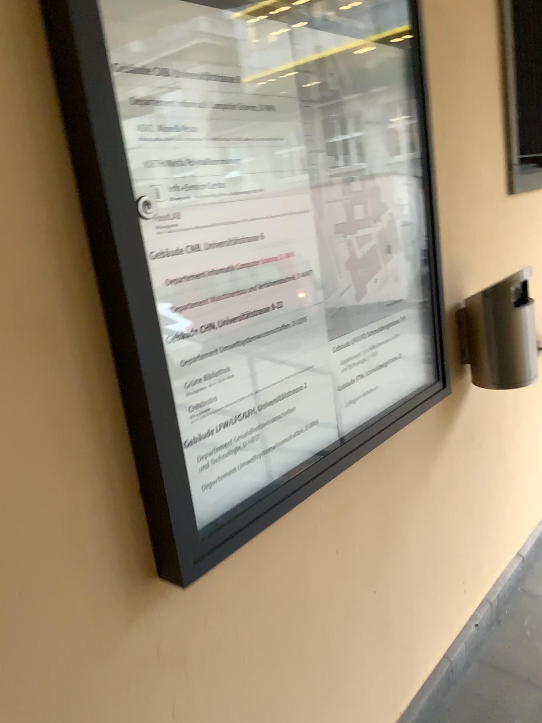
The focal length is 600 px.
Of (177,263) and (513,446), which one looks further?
(513,446)

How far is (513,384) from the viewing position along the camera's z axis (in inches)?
67.6

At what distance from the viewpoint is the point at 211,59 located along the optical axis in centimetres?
94

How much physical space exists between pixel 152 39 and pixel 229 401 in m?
0.56

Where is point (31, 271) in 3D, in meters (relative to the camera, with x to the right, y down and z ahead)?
(-0.30, -0.10, 0.76)

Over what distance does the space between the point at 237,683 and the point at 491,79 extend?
1.83 metres

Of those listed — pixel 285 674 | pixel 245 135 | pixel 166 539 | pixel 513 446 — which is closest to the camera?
pixel 166 539

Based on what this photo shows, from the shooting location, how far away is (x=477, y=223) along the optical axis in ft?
6.34

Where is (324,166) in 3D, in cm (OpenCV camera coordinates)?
(11, -37, 119)

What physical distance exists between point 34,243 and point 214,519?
1.70ft

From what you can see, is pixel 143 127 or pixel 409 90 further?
pixel 409 90

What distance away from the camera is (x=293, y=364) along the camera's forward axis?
3.73ft

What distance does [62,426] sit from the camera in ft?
2.66

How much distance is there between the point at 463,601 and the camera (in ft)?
6.17

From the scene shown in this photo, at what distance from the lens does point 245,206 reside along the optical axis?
3.35ft

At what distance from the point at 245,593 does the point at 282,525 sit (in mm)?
149

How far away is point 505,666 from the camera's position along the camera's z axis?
180cm

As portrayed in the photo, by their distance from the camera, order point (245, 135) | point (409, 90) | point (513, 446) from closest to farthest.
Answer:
1. point (245, 135)
2. point (409, 90)
3. point (513, 446)

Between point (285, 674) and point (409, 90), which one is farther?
point (409, 90)

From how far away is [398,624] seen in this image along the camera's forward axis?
157 cm

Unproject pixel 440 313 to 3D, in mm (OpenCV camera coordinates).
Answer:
(472, -111, 1671)

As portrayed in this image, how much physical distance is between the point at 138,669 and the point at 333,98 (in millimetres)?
1083

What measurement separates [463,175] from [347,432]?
3.33 ft
